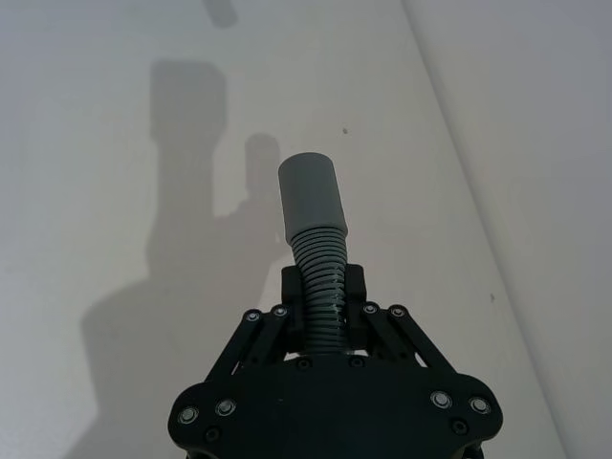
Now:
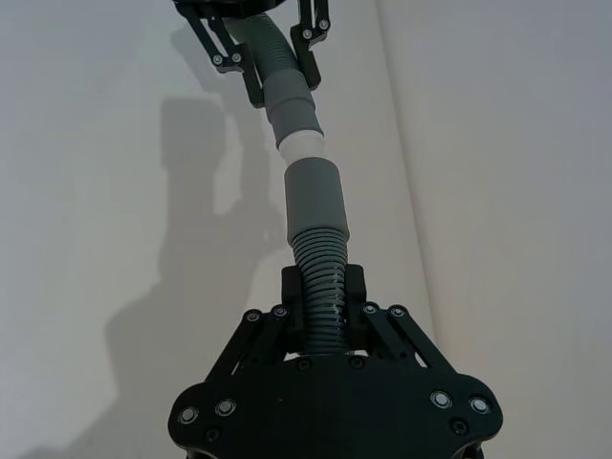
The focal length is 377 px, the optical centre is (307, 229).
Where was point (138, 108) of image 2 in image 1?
out of view
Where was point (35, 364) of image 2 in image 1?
[30, 270]
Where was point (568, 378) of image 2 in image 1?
out of view
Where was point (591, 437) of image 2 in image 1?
out of view
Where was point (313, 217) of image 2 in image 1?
moved
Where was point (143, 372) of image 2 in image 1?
[153, 262]
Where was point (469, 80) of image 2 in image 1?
out of view
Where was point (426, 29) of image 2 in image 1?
out of view
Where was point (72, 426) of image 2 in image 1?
[91, 325]
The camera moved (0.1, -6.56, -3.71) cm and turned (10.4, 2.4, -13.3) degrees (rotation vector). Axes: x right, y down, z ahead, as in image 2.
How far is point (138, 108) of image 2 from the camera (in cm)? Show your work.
In image 1: out of view, so can't triangulate
Depth ≈ 30.5 cm
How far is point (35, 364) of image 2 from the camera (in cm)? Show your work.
In image 1: (30, 270)
Lens distortion: small
Without the rotation = (30, 270) rotated by (-10.4, -2.4, 13.3) degrees = (-12, 272)
Disparity in y = 272 - 364 = -92 px
Pixels from centre = 272 - 229 = 43 px
Depth = (focal length × move down - pixels from centre × move ahead) / disparity = (377 × (-6.56) - 43 × (-3.71)) / (-92) = (-2473.12 - (-159.53)) / (-92) = -2313.59 / (-92) = 25.1 cm
